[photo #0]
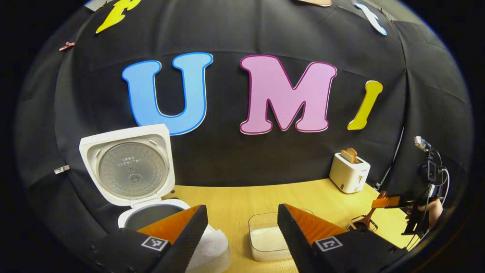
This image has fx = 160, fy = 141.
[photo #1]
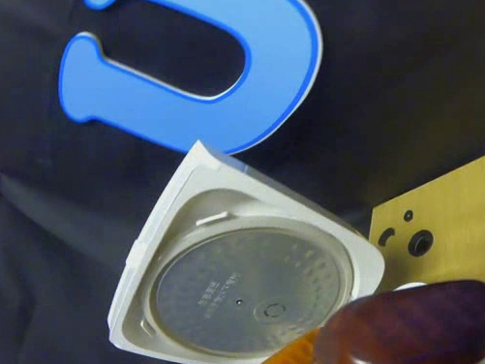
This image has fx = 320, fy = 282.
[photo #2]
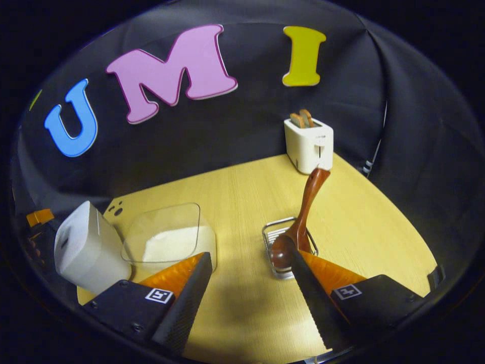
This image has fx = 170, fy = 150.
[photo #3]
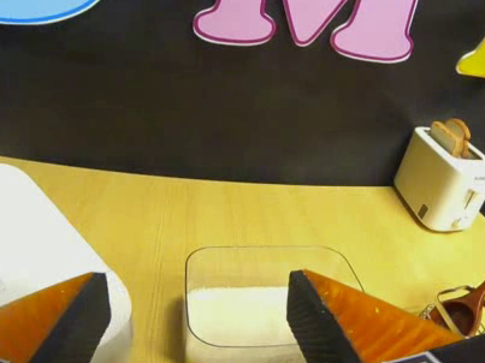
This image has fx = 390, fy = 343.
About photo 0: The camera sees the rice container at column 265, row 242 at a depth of 348 millimeters.
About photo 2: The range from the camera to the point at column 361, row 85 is 418 millimeters.
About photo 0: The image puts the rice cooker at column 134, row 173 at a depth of 313 millimeters.
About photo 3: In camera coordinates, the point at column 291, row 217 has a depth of 685 millimeters.
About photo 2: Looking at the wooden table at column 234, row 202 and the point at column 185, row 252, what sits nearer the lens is the point at column 185, row 252.
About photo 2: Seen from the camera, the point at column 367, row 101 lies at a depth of 452 millimeters.
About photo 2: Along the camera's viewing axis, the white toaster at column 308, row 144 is 443 millimeters out.
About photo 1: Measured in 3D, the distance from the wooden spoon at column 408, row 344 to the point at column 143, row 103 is 341 millimeters.
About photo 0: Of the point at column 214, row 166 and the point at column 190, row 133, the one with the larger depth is the point at column 214, row 166.
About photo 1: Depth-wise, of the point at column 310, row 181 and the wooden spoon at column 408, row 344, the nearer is the wooden spoon at column 408, row 344.
